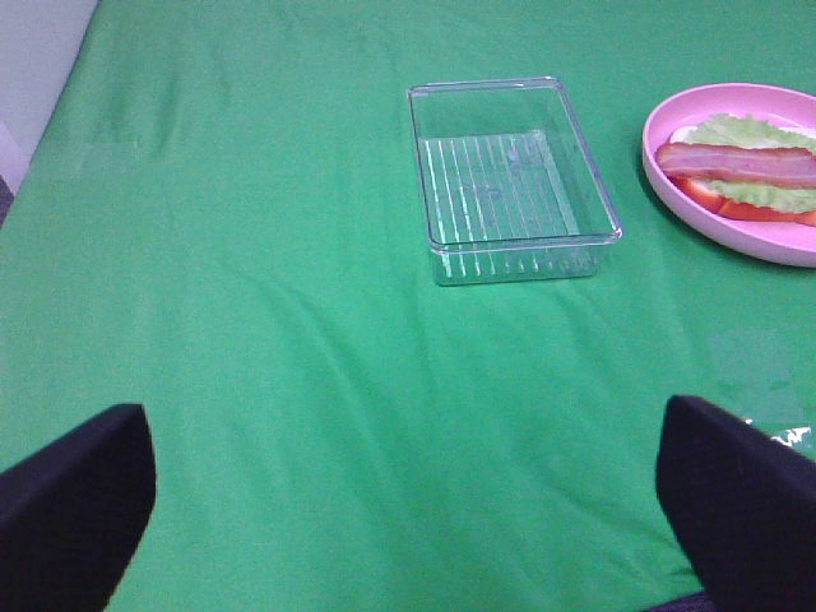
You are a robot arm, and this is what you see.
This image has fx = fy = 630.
The round pink plate near (780,242) sits 43 cm from the gripper's fingertips.
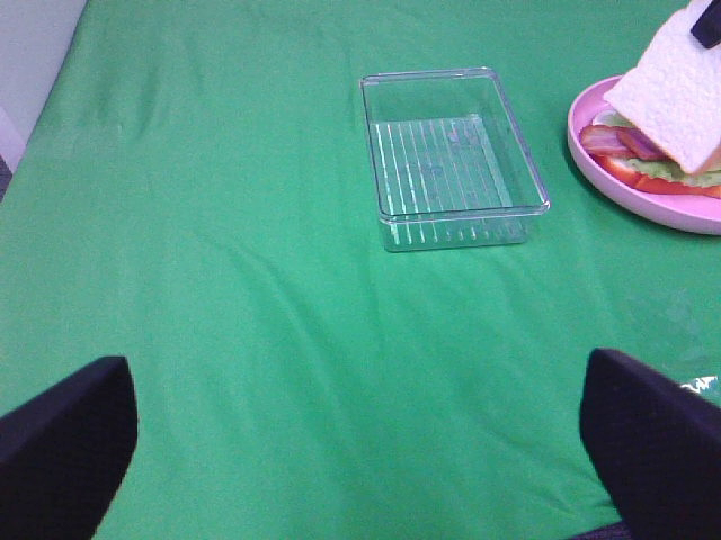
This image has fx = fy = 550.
The round pink plate near (687,213) sits 42 cm from the gripper's fingertips.
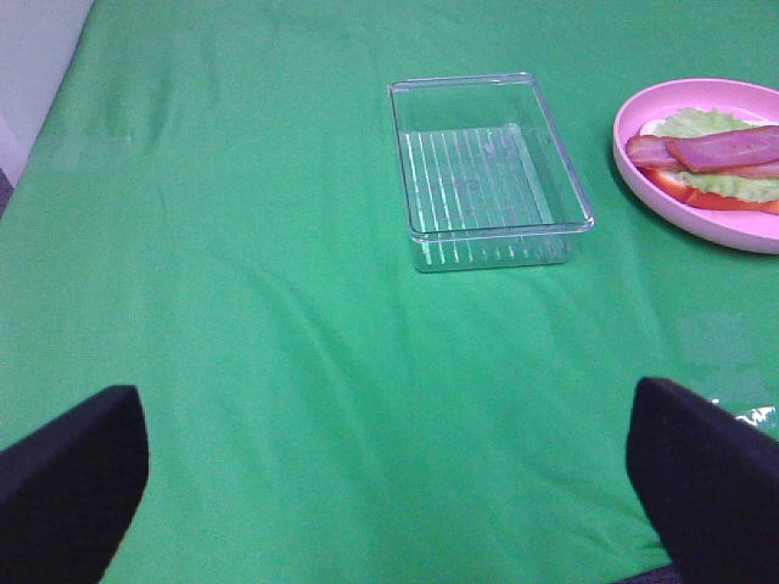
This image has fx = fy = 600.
The round pink plate near (743,230) sits 42 cm from the gripper's fingertips.
